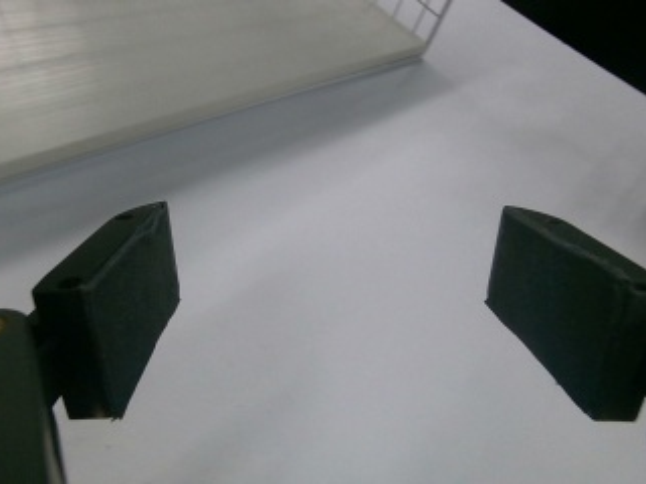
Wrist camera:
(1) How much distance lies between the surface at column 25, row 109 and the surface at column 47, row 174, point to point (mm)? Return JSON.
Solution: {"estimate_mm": 39}
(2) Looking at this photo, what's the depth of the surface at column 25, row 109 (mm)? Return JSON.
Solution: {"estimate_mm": 219}
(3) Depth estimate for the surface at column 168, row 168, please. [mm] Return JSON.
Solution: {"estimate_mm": 238}
